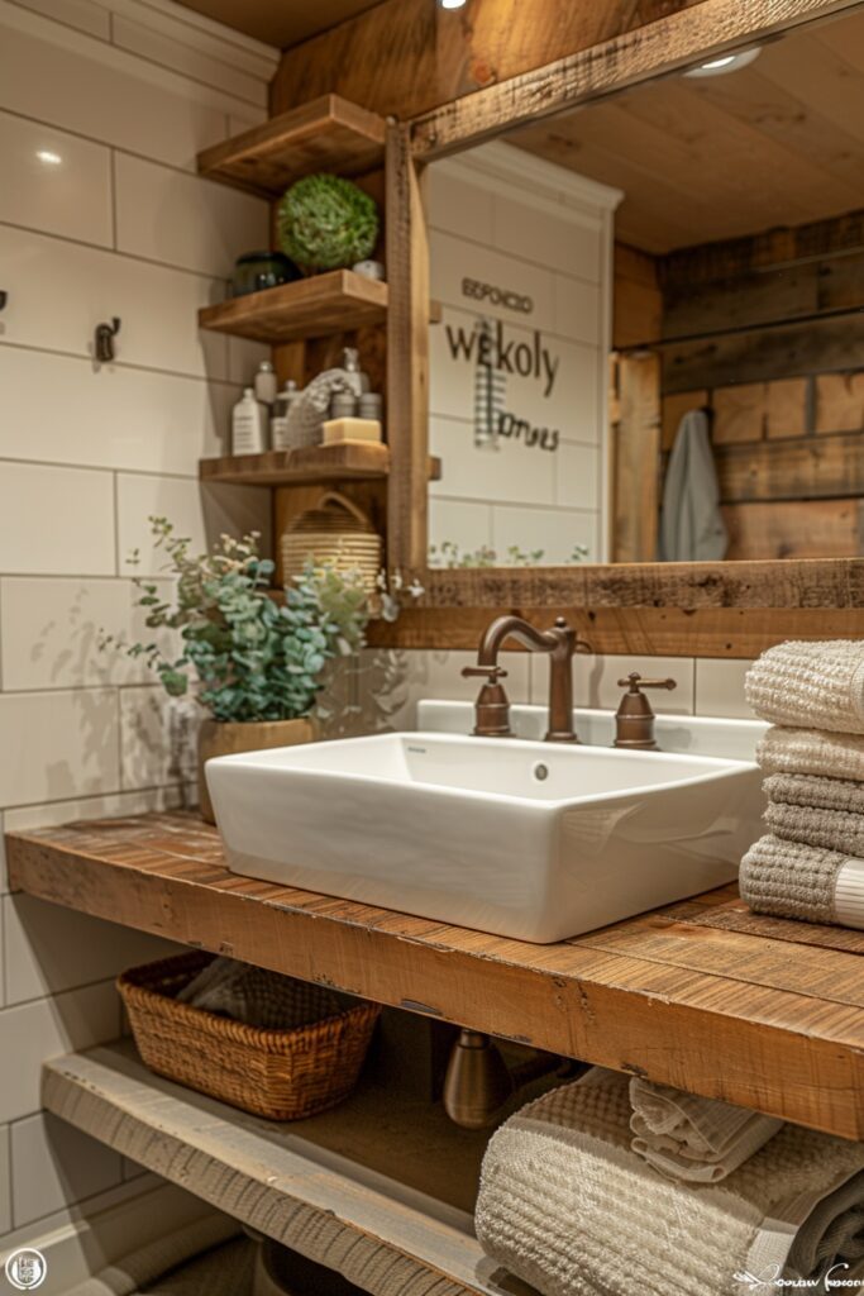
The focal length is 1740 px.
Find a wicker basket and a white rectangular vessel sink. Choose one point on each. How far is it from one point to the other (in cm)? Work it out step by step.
Wicker basket: at (244, 1047), depth ≈ 208.9 cm
White rectangular vessel sink: at (486, 825), depth ≈ 173.1 cm
Difference across the image ≈ 41.2 cm
Depth difference = 208.9 - 173.1 = 35.8 cm
Total distance = √(difference across the image² + depth difference²) = √(41.2² + 35.8²) = 54.6 cm
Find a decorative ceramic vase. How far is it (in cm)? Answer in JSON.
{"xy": [246, 743], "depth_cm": 224.5}
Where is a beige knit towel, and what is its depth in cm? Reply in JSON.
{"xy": [693, 1133], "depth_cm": 162.8}
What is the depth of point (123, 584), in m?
2.373
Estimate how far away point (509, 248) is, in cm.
226.2
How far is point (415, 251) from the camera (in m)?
2.353
